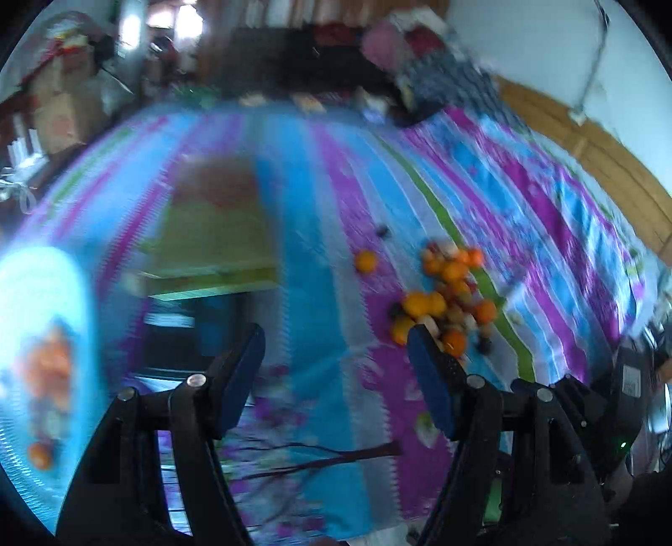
the surface at (x=493, y=326) → the surface at (x=363, y=106) length: 54.6 in
real distance the surface at (x=315, y=51) to the surface at (x=384, y=393): 64.3 in
closer to camera (the surface at (x=493, y=326) vs the surface at (x=418, y=64)): the surface at (x=493, y=326)
